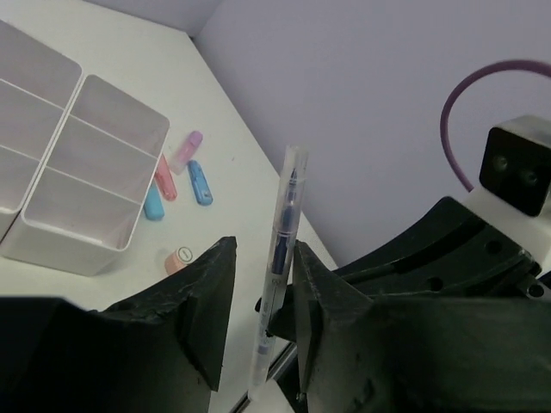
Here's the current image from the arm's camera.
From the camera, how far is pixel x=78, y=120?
It's about 32cm away.
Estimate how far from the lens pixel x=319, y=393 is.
Close to 7cm.
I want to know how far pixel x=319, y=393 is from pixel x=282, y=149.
I get 76cm.
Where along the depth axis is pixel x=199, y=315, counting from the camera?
Pixel x=199, y=315 sits about 9cm away.
